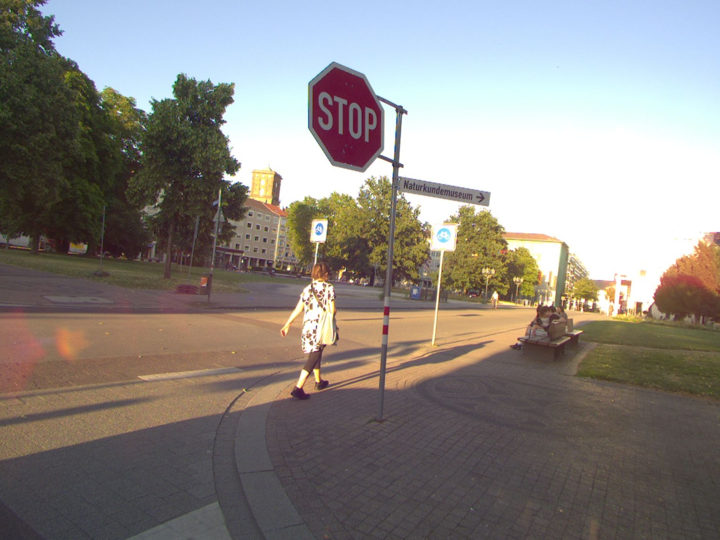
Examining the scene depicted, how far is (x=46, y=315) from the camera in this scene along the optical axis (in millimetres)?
9092

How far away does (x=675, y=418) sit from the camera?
6.01 m

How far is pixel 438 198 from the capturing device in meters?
4.70

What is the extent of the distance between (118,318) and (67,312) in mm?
1188

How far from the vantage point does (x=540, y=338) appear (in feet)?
35.5

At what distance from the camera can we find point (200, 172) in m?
20.4

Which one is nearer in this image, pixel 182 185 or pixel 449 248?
pixel 449 248

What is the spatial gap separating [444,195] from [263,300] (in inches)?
630

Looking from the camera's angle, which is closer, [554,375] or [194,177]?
[554,375]

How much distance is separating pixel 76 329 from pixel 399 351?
648 centimetres

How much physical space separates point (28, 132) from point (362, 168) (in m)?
27.7

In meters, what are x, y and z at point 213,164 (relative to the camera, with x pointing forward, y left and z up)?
(19.50, 6.30, 4.36)

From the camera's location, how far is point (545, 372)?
8.58 m

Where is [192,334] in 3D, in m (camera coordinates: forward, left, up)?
(8.94, 3.33, -1.24)

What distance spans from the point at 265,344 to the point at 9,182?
2640cm

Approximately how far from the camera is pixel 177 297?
16.3m

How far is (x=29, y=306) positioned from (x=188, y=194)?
1215 centimetres

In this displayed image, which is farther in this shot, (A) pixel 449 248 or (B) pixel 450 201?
(A) pixel 449 248

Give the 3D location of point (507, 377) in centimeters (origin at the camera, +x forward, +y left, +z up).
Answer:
(783, -265, -185)

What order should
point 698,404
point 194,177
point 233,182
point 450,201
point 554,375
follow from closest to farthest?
1. point 450,201
2. point 698,404
3. point 554,375
4. point 233,182
5. point 194,177

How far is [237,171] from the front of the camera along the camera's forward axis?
2038 centimetres

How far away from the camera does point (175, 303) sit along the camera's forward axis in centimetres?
1473

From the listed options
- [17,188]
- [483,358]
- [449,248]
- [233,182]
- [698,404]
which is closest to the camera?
[698,404]
